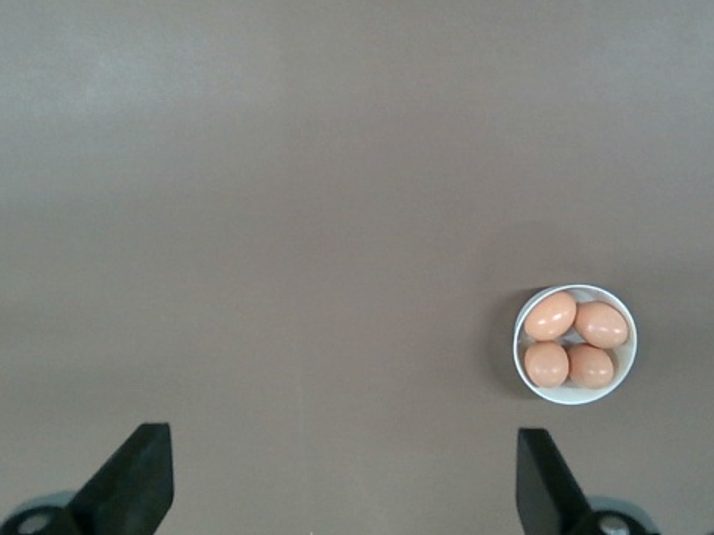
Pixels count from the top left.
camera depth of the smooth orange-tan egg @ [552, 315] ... 22.1 in
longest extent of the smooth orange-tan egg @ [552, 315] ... 2.2 in
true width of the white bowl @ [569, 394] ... 4.8 in
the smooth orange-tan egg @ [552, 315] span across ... 1.5 in
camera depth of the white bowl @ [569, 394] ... 23.0 in
